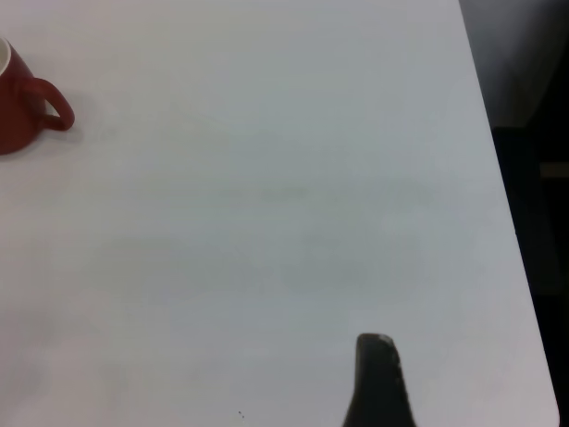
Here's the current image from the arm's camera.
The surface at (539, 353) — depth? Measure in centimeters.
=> 46.6 cm
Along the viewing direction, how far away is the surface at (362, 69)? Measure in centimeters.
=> 61.2 cm
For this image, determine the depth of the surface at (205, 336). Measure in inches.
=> 18.3 in
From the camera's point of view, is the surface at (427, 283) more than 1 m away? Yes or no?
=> no
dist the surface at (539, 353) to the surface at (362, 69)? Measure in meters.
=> 0.332 m
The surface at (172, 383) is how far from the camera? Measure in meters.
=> 0.446 m
